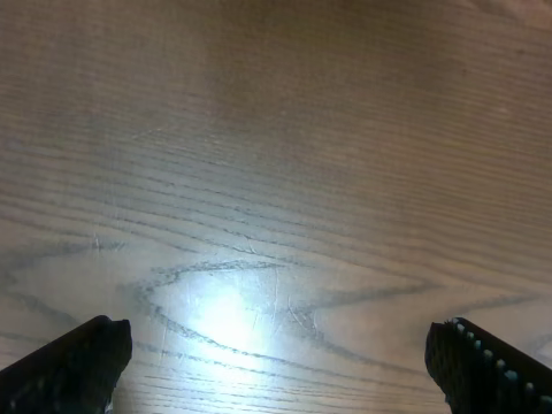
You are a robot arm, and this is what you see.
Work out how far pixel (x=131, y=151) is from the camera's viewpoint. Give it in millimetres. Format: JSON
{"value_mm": 224}
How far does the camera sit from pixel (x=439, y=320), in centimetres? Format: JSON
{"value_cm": 28.0}
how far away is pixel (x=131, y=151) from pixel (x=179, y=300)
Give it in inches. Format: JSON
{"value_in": 4.1}
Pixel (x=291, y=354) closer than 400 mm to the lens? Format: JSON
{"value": true}
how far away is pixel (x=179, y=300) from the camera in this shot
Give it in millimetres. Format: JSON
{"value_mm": 254}
